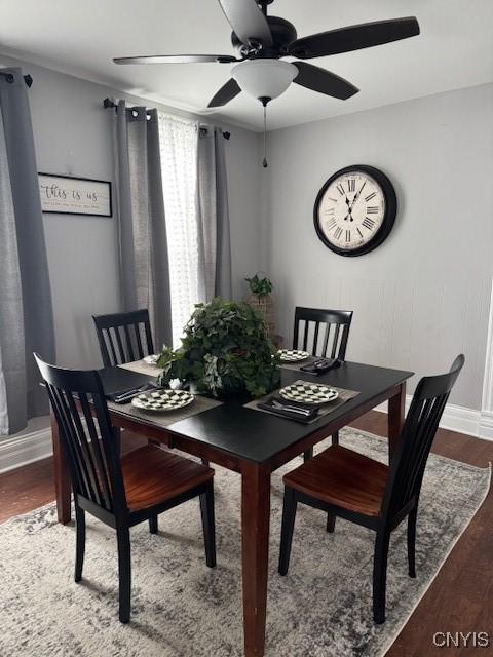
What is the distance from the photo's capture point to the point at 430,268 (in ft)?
11.5

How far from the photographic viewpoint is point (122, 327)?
296cm

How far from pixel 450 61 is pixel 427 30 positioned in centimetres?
51

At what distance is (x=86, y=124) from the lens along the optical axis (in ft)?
10.1

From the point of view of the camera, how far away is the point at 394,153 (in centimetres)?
359

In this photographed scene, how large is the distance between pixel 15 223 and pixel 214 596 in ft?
7.46

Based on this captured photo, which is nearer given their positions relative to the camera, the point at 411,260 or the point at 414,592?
the point at 414,592

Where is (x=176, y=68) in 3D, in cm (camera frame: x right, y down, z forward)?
(-44, -162, 284)

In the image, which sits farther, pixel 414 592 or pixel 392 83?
pixel 392 83

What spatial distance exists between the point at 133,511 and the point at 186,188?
2789 mm

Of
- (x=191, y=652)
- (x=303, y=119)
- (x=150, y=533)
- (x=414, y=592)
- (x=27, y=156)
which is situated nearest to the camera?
(x=191, y=652)

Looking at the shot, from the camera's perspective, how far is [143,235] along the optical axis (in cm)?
340

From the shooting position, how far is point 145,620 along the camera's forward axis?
1688 mm

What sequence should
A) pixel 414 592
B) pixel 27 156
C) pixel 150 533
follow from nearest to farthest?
pixel 414 592, pixel 150 533, pixel 27 156

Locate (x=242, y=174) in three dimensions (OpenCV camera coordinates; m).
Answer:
(-0.03, -1.46, 4.32)

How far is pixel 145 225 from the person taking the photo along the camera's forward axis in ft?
11.2

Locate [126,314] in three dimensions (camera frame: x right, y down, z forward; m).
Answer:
(-0.75, -0.09, 2.87)

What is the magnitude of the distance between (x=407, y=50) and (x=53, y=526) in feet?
10.4

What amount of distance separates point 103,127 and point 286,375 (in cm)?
218

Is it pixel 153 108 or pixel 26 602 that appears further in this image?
pixel 153 108

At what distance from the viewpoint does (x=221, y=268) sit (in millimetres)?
4020

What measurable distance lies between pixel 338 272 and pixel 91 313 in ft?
6.89

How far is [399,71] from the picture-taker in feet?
9.51
